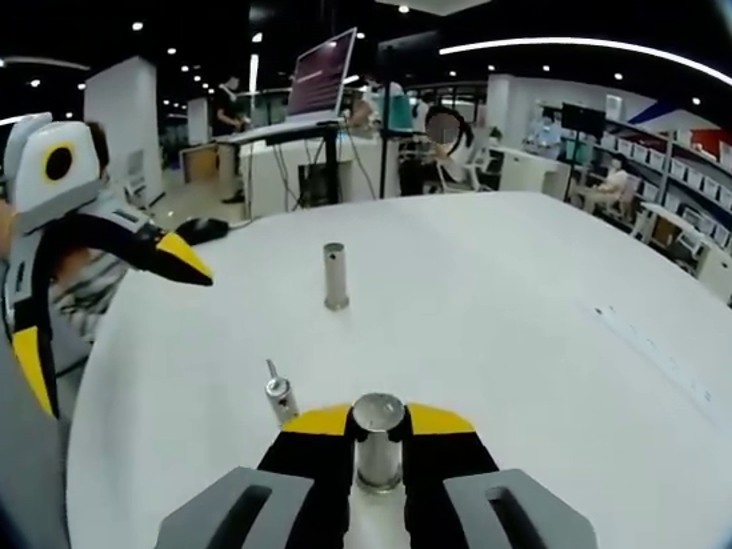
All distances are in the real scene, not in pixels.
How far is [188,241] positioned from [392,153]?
1.88 meters

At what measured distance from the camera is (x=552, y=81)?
345.7 centimetres

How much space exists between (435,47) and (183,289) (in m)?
1.90

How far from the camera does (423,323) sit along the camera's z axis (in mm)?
261

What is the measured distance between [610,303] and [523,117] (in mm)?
5718

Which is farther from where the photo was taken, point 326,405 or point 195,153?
point 195,153

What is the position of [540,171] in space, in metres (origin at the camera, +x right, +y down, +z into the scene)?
(2.070, -1.249, 2.752)

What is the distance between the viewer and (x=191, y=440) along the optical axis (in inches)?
5.65

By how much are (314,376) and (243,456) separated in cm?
8.4

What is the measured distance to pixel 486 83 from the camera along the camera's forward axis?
14.792ft

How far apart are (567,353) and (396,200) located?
48.2 centimetres

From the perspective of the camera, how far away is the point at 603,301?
11.31 inches

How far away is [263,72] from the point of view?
4058mm

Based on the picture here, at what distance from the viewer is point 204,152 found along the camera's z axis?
406.8 cm

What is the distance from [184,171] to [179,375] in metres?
5.52

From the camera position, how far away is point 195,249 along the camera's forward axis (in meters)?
0.40

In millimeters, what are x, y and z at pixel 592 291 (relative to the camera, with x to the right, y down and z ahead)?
(324, 22, 310)

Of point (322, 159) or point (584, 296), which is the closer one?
point (584, 296)

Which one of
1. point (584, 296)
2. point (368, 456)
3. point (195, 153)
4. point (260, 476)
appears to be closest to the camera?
point (260, 476)

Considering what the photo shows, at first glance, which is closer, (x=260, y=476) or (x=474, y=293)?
(x=260, y=476)

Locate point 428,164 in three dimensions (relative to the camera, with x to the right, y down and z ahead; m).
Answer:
(0.503, -0.894, 2.137)

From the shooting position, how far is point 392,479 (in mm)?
122

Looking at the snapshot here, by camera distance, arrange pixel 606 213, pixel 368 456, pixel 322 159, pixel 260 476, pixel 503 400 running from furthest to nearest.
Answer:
pixel 606 213 → pixel 322 159 → pixel 503 400 → pixel 368 456 → pixel 260 476
